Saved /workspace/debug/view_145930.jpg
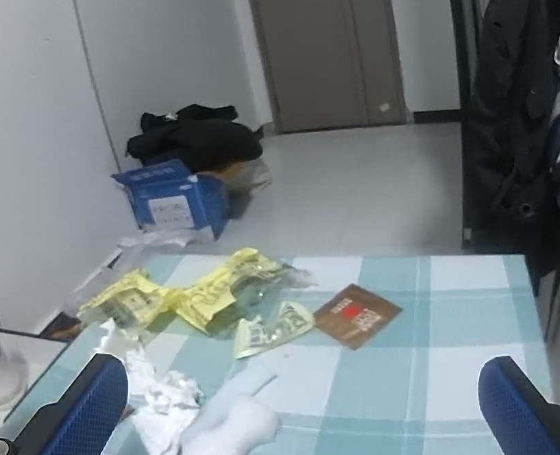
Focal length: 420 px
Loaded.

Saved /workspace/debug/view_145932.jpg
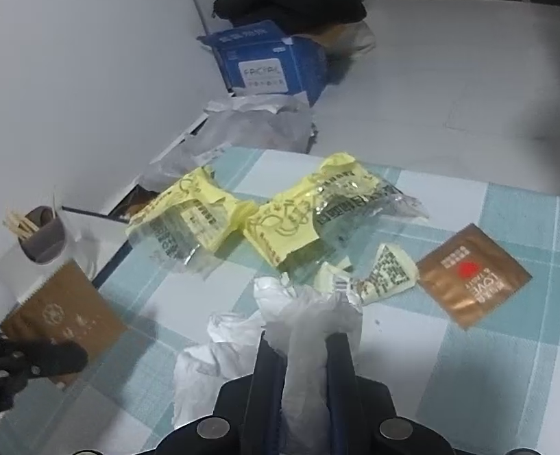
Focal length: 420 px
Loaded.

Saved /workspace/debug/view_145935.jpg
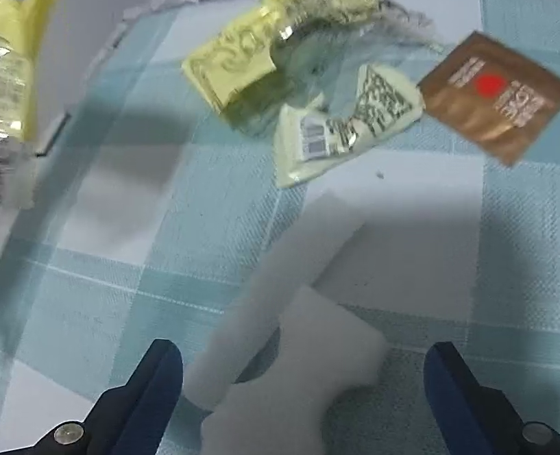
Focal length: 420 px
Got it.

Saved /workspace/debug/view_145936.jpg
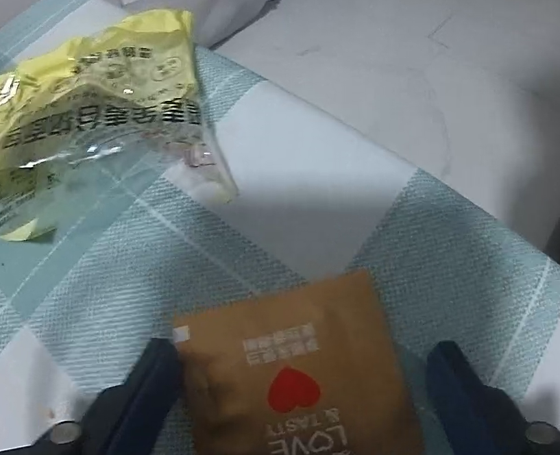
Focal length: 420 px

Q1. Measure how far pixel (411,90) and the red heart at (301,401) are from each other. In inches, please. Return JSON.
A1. {"value_in": 30.3}

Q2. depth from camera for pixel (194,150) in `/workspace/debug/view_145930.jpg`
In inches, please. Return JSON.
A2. {"value_in": 52.3}

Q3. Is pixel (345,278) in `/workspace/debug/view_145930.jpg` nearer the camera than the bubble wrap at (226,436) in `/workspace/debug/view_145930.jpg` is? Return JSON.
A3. {"value": false}

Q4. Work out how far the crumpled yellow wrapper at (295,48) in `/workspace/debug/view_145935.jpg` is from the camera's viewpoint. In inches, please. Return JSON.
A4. {"value_in": 7.3}

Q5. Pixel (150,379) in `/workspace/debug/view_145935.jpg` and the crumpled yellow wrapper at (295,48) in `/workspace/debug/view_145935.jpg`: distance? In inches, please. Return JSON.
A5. {"value_in": 6.2}

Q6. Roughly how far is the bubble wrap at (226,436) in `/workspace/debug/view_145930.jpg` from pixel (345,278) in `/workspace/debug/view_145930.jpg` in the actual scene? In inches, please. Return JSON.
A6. {"value_in": 8.3}

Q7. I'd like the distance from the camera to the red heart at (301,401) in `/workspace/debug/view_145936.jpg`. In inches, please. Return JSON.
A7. {"value_in": 4.3}

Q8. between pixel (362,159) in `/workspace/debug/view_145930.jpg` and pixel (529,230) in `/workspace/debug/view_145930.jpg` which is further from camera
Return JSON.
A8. {"value": "pixel (362,159) in `/workspace/debug/view_145930.jpg`"}

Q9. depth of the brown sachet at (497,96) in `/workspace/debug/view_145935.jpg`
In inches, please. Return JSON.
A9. {"value_in": 6.6}

